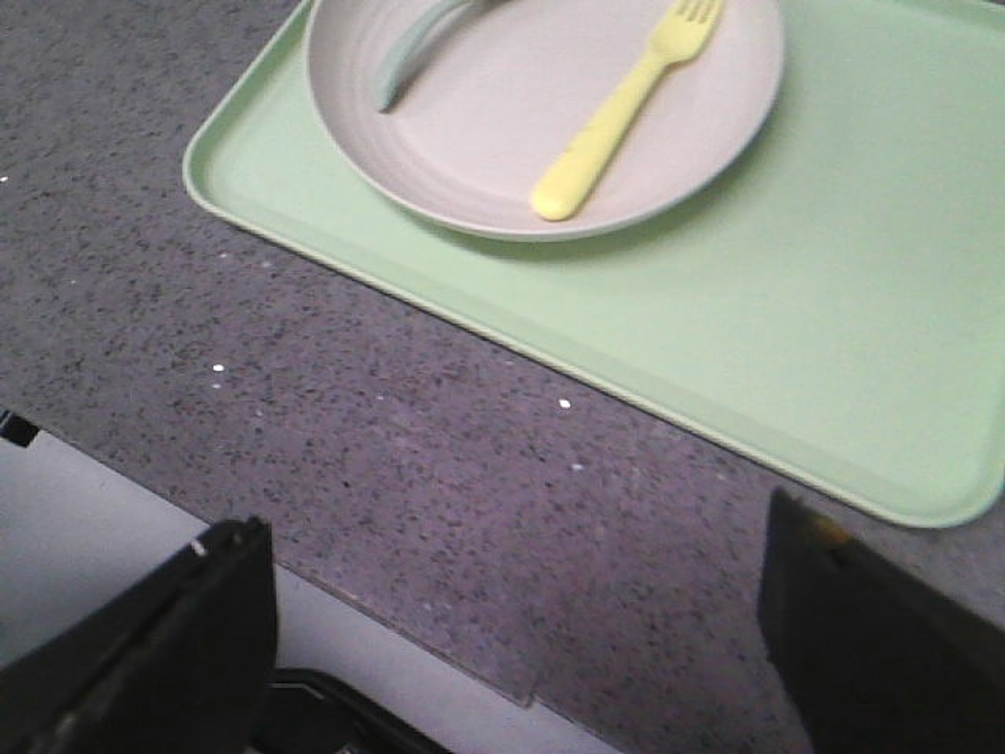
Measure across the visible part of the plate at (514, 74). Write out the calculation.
Physical size ≈ 20.0 cm
Edges: (321, 120), (763, 120)
Apparent size = 763 - 321 = 442 px
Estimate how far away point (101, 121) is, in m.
0.406
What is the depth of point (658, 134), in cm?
37.7
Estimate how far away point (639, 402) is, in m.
0.315
